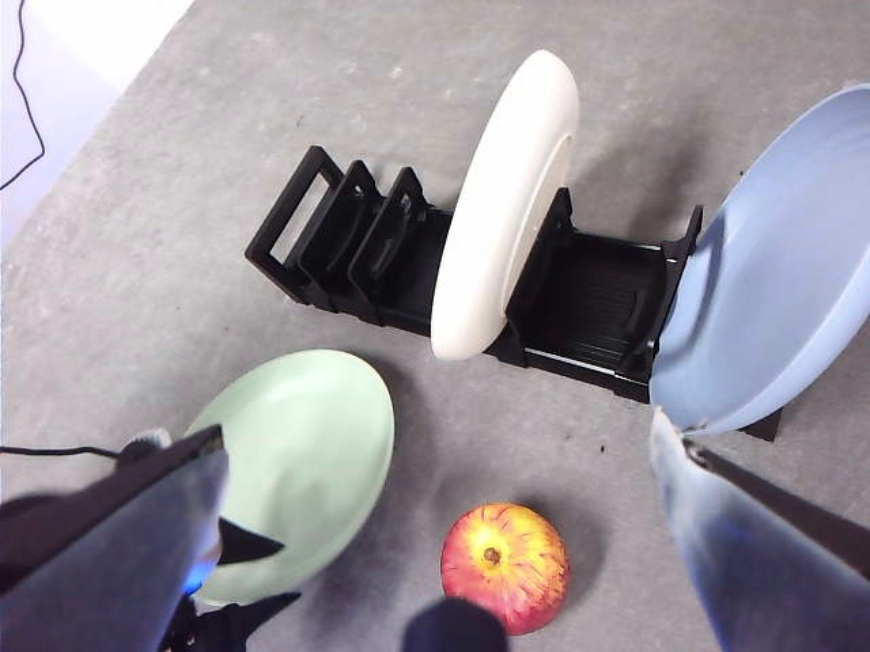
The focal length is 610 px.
I need the approach-axis distance from the fingertips to the green plate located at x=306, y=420.
12.7 in

I need the approach-axis distance from the fingertips to the apple.
6.0 in

Lateral offset, tool tip to the green plate?
left 4.4 in

What's the sideways correction so the jaws line up with the apple?
right 1.3 in

